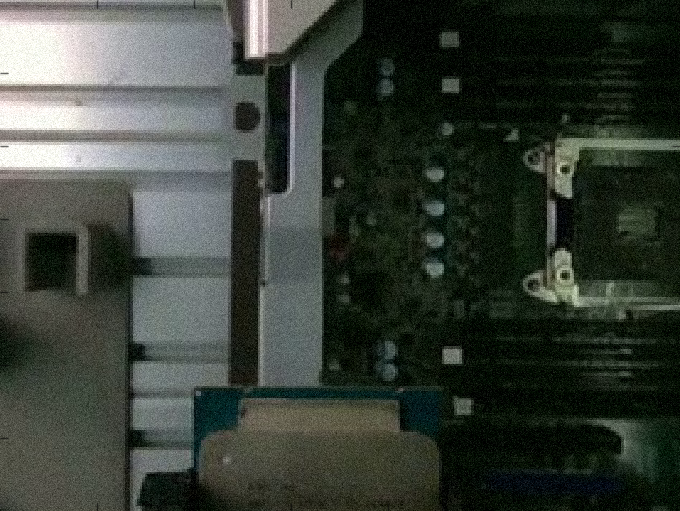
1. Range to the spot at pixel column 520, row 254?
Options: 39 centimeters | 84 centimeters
39 centimeters
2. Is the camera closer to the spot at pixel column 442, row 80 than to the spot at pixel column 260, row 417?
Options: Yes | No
No
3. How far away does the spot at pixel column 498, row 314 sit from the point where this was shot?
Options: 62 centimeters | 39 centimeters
39 centimeters
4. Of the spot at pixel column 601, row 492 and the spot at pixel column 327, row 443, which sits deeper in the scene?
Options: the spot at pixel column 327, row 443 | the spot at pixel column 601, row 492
the spot at pixel column 601, row 492
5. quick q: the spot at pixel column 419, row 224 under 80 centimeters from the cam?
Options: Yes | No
Yes
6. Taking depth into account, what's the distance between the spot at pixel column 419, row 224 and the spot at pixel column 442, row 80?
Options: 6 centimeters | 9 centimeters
6 centimeters
